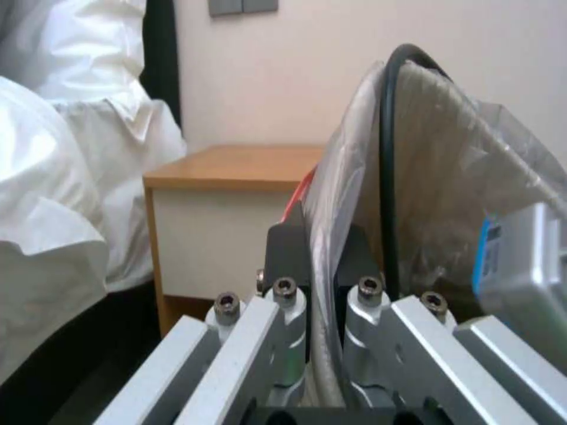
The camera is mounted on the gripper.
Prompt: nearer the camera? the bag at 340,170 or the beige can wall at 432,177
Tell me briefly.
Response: Should be the bag.

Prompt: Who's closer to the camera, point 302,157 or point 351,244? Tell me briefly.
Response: Point 351,244 is in front.

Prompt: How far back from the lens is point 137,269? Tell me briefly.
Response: Maybe 53.5 centimeters.

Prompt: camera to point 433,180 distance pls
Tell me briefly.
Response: The depth is 16.1 centimeters.

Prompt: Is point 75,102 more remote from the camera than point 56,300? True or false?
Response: True.

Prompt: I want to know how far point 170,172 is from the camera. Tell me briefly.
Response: The camera is 47.1 centimeters from point 170,172.

